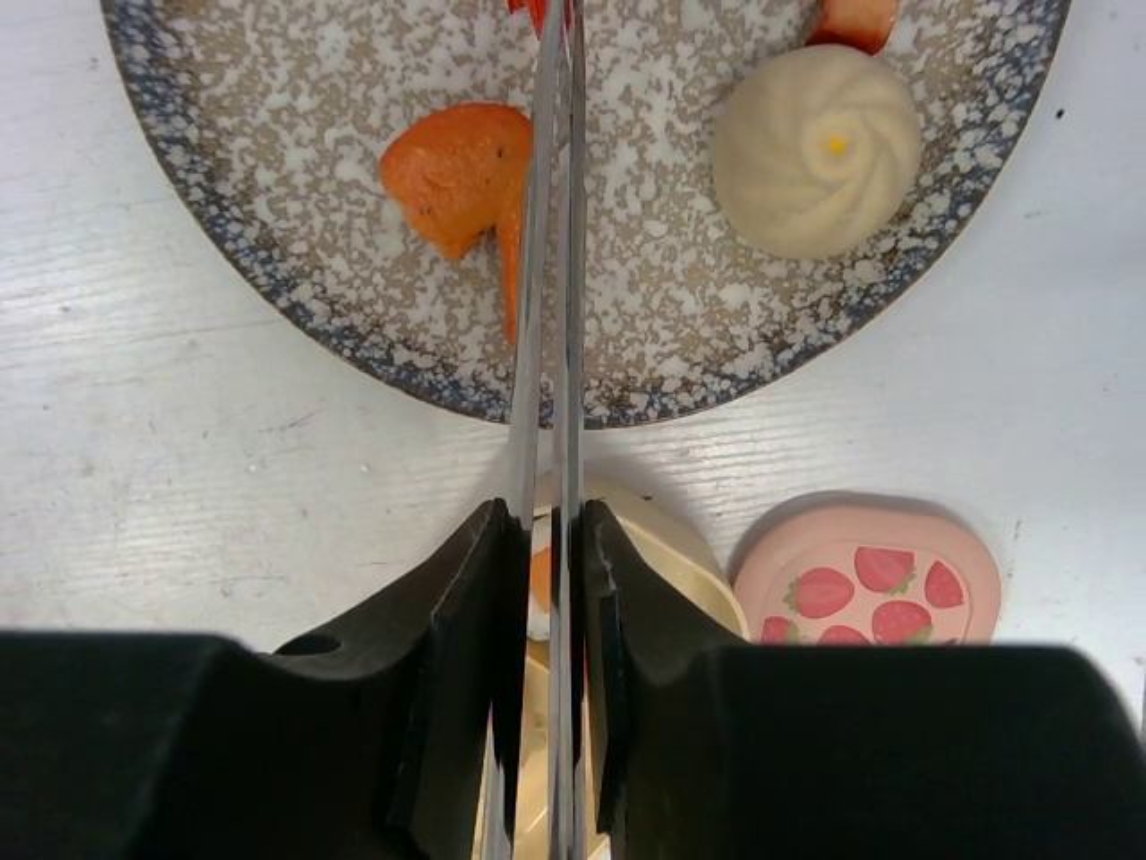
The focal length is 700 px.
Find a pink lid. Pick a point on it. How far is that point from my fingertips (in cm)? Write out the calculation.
Where the fingertips would meet: at (543, 518), depth: about 14.9 cm
Pink lid: at (849, 574), depth: about 25.9 cm
Ahead = object depth - fingertip depth = 25.9 - 14.9 = 11.0 cm
Right of the fingertips: about 10.9 cm
Down from the fingertips: about 3.3 cm
Straight-line distance = sqrt(ahead^2 + right^2 + down^2) = sqrt(11.0^2 + 10.9^2 + 3.3^2) = 15.8 cm
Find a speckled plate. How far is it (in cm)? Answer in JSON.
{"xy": [273, 106], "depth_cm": 21.4}
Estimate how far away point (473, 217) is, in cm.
20.6
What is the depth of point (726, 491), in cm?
25.9
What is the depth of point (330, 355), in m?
0.245
